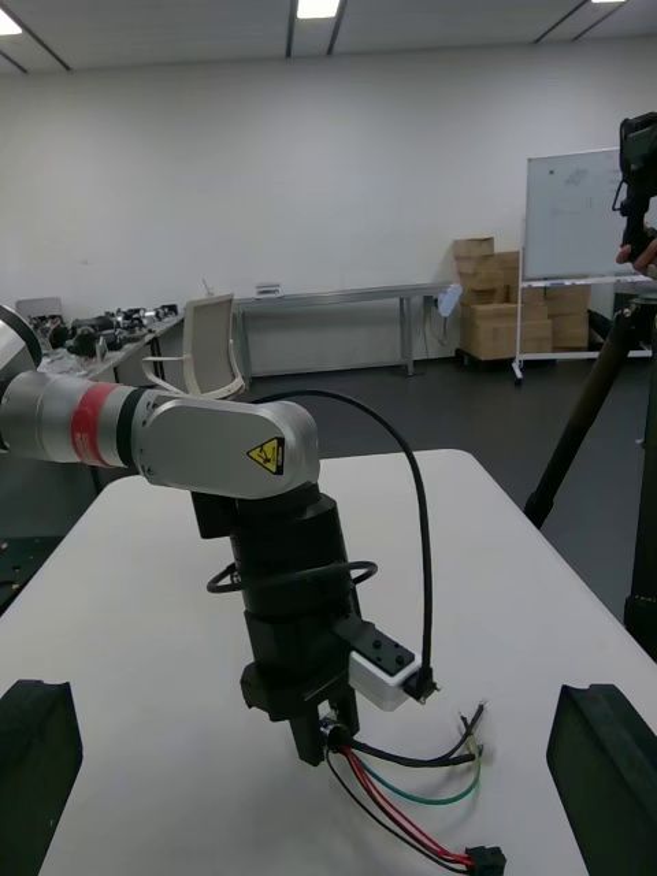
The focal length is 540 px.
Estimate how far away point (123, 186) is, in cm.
440.5
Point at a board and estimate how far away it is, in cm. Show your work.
Position in the image: (571, 221)
Opposite edges: (564, 155), (578, 278)
Size in the image = sqrt((578 - 564)^2 + (278 - 155)^2) = 124 px
Actual size: about 87.3 cm
Distance = focal length * actual size / size in the image = 540 * 87.3 / 124 = 380.2 cm
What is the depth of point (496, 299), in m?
4.596
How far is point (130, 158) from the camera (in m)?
4.349
